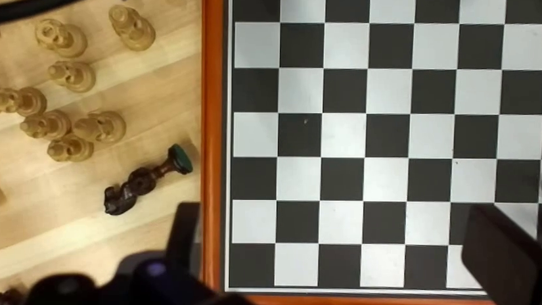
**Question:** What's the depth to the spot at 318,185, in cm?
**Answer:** 43.9 centimeters, roughly.

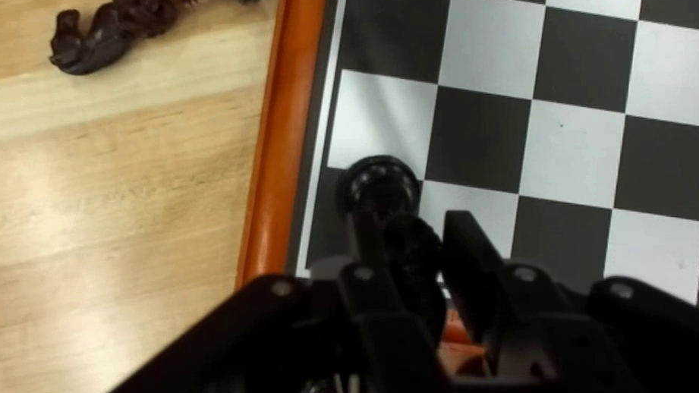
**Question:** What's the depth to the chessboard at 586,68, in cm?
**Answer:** 23.7 centimeters, roughly.

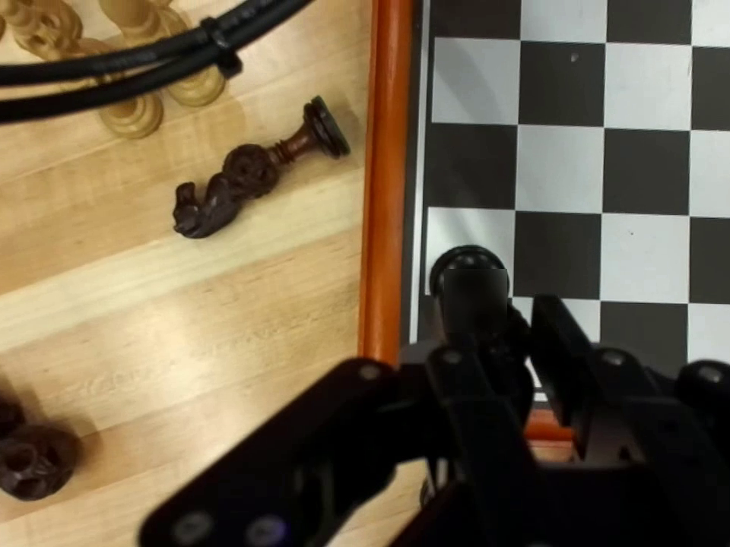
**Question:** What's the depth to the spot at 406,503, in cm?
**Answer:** 26.9 centimeters, roughly.

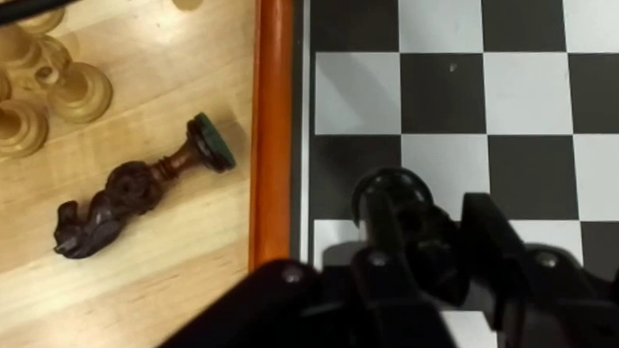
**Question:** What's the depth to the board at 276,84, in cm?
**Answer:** 27.6 centimeters, roughly.

